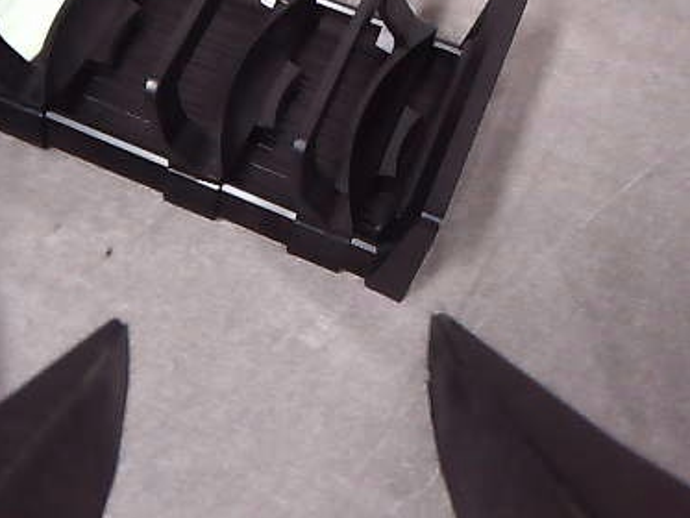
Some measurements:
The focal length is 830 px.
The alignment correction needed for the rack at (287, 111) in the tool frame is 0.5 cm right and 4.5 cm down.
